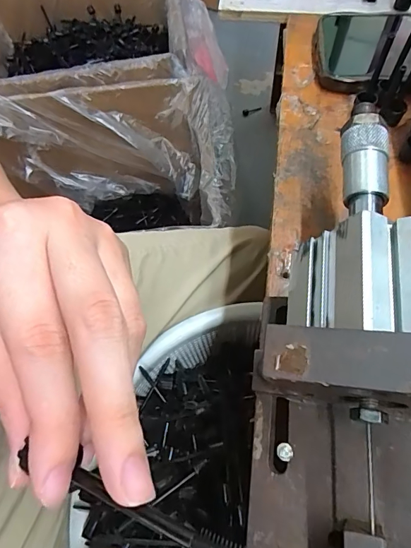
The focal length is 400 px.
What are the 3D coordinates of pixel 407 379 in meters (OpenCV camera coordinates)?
(0.064, 0.033, 0.129)

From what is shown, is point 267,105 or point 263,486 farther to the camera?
point 267,105

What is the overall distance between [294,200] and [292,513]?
0.182 m

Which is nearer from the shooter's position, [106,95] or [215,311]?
[215,311]

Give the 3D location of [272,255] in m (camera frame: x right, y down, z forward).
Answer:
(0.044, -0.014, 0.261)

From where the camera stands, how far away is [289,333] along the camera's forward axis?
148mm

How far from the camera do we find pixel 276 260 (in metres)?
0.258

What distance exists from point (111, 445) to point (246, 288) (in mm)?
339

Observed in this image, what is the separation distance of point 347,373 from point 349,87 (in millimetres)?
249

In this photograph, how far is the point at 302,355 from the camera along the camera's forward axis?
0.143m

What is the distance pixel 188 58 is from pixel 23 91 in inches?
12.10

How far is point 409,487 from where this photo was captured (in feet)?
0.579

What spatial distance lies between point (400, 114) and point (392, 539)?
0.834 feet

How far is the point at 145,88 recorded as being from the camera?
68.4 cm

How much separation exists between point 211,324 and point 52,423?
1.059ft

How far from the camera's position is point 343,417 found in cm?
19.5

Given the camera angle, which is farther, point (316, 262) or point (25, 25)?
point (25, 25)

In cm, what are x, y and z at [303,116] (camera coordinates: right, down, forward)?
(7.6, -12.4, 30.0)

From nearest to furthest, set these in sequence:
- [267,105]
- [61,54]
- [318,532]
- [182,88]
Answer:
[318,532] → [182,88] → [61,54] → [267,105]

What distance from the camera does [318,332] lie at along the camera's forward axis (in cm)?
14.4

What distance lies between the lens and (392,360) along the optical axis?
133 millimetres

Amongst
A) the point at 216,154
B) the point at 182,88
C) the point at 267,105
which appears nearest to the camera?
the point at 216,154

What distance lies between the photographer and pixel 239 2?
0.351m
